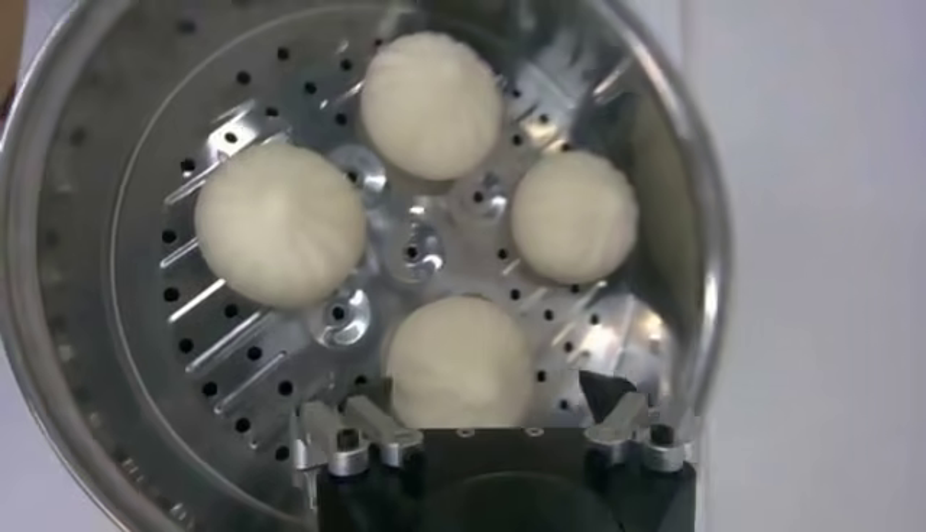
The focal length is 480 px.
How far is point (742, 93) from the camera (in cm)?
46.0
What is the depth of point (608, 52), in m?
0.25
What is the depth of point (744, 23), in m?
0.47
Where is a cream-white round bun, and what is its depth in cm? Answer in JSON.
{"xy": [281, 220], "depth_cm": 19.9}
